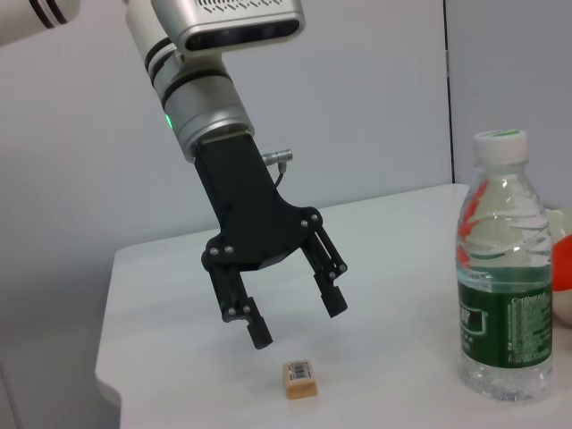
Q: I'm trying to tell which is farther from the camera, the eraser @ (301, 378) or pixel (429, 229). Reply in plain English.
A: I'd go with pixel (429, 229).
Q: I'm trying to tell which is farther from the camera, pixel (536, 167) or pixel (443, 32). Reply in plain English.
A: I'd go with pixel (443, 32).
Q: I'm trying to tell which is farther from the camera, pixel (338, 161) or pixel (261, 260). Reply in plain English.
A: I'd go with pixel (338, 161).
Q: Is distance camera to pixel (298, 137) smaller than 0.4 meters? (Y/N)
A: N
Q: What's the as-the-crow-flies distance from the eraser @ (301, 378) to pixel (536, 167)? Reply in plain English.
A: Approximately 0.530 meters.
